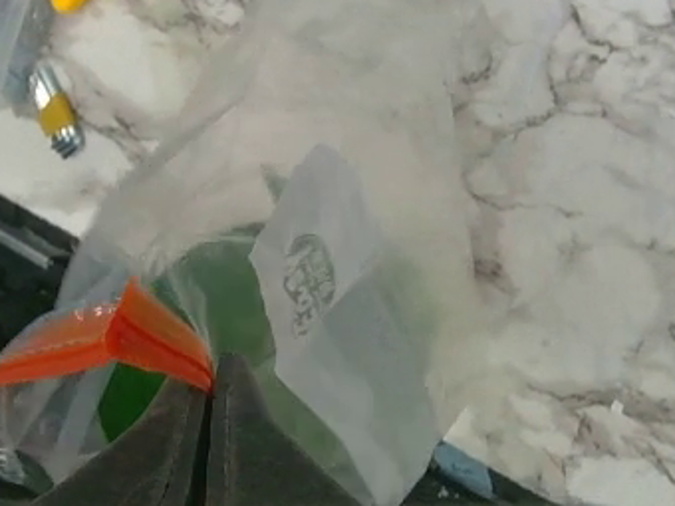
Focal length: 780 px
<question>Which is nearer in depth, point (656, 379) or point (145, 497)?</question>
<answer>Point (145, 497).</answer>
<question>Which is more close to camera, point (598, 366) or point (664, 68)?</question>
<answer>Point (664, 68).</answer>
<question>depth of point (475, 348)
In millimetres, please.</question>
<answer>432 millimeters.</answer>
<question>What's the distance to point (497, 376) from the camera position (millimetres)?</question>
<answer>431 millimeters.</answer>
